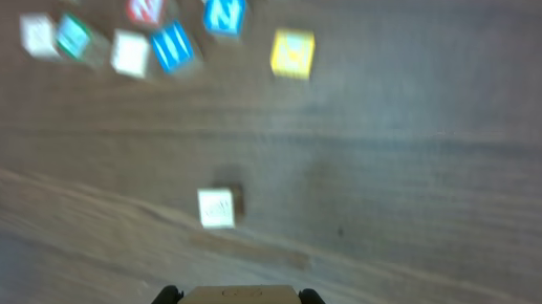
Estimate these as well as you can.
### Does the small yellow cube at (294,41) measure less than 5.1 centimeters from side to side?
yes

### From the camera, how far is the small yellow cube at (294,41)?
26 centimeters

